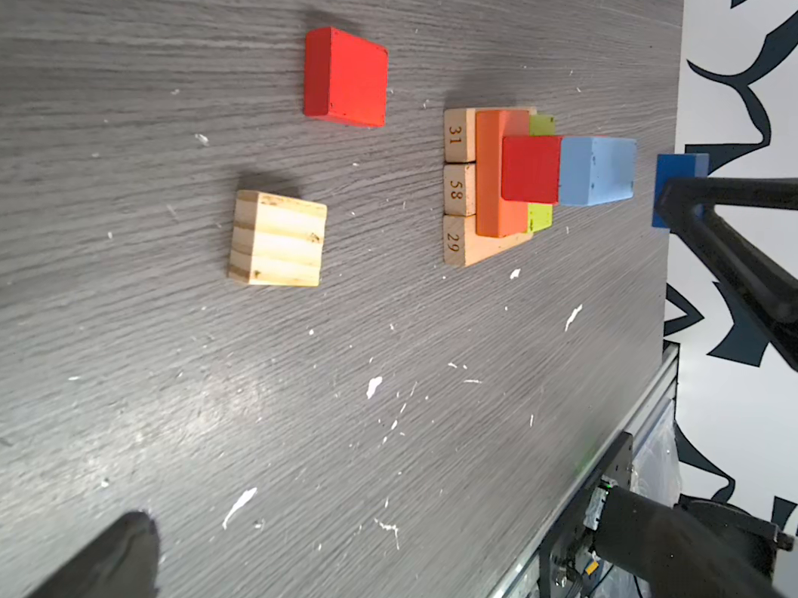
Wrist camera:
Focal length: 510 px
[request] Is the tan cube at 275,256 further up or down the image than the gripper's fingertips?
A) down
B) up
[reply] B) up
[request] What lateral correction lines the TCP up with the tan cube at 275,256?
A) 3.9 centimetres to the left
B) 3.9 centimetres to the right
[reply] A) 3.9 centimetres to the left
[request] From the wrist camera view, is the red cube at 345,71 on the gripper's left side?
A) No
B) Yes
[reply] B) Yes
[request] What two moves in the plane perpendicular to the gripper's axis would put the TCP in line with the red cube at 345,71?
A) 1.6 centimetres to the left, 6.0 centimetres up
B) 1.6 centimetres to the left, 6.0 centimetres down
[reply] A) 1.6 centimetres to the left, 6.0 centimetres up
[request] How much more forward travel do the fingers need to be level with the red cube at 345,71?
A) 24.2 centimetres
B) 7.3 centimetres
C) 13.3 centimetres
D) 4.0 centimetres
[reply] C) 13.3 centimetres
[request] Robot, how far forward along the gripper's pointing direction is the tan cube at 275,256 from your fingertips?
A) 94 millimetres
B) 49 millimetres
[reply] A) 94 millimetres
